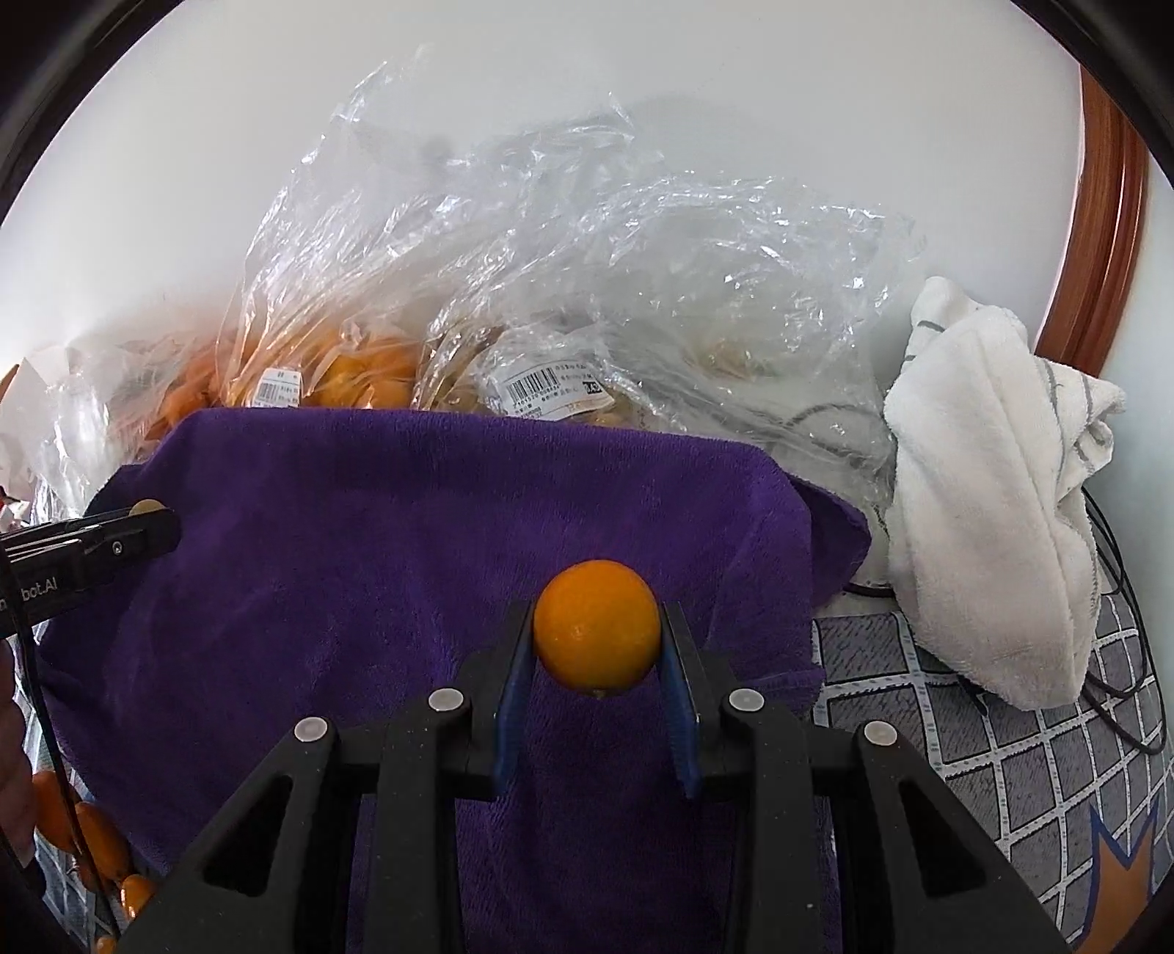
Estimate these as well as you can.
To grasp the yellow-brown round fruit at 596,617, what opening width is needed, in cm? Format: JSON
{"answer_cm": 2.9}
